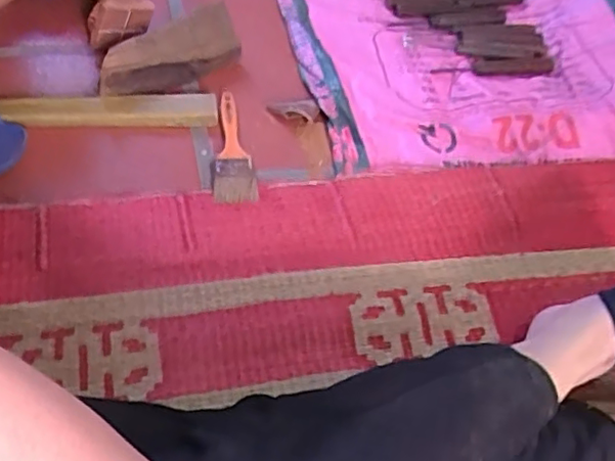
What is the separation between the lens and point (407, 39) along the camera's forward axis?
892mm

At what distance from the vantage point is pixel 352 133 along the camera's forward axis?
75.6 centimetres

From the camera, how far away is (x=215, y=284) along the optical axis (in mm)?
623

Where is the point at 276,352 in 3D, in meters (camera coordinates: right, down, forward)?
(-0.031, 0.118, 0.603)

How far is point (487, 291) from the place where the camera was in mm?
670

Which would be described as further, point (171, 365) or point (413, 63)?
point (413, 63)

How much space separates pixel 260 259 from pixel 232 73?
10.36 inches

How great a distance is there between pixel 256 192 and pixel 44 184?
23.3 centimetres

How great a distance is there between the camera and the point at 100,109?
71.7 centimetres

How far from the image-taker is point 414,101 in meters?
0.82

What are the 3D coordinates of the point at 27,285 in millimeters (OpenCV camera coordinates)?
(-273, 54, 572)

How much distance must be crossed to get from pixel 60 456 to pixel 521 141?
0.66 meters

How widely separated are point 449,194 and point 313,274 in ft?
0.61

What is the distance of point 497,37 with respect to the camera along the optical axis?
2.979ft

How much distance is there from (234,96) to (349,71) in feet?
0.55

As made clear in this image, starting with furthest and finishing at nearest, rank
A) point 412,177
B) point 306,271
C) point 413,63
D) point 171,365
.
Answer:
point 413,63, point 412,177, point 306,271, point 171,365

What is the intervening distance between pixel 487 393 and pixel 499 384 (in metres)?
0.02

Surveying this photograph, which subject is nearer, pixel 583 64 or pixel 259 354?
pixel 259 354

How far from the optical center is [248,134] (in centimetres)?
82.2

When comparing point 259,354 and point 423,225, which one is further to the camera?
point 423,225

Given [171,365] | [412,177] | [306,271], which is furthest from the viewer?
[412,177]

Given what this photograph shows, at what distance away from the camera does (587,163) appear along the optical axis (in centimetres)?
77.6

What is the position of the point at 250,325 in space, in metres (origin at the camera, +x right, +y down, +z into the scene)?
(-0.057, 0.093, 0.607)
